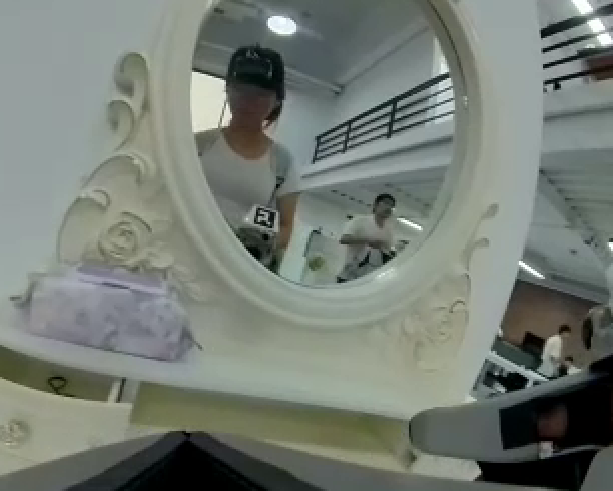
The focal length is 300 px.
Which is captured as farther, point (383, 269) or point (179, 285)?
point (383, 269)

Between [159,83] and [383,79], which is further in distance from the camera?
[383,79]

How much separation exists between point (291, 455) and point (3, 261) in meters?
0.44

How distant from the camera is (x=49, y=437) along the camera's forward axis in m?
0.14

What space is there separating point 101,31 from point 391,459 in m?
0.71

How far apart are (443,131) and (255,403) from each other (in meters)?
4.24

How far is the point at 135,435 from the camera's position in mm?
234

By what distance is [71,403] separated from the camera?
0.15 metres

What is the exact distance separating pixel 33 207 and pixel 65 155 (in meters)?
0.08

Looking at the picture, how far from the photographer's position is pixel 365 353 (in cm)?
47.3

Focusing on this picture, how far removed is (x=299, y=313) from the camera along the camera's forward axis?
1.334ft

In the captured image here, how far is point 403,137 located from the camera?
4.72 meters

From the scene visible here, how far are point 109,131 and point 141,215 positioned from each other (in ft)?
0.41

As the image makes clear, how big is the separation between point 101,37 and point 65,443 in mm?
472

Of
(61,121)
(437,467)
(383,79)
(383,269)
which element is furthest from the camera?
(383,79)

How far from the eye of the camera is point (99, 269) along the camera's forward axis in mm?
243

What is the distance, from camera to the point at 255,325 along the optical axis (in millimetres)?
393

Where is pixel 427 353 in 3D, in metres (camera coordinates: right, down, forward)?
(0.213, 0.174, 0.519)

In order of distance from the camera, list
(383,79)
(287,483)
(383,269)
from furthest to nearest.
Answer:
(383,79) > (383,269) > (287,483)

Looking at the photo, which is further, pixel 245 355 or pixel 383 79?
pixel 383 79

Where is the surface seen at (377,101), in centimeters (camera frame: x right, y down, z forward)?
(137.5, -255.6, 559.4)

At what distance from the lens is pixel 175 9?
0.31 metres

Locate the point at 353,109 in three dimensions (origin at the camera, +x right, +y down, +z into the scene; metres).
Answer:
(1.028, -2.666, 6.168)
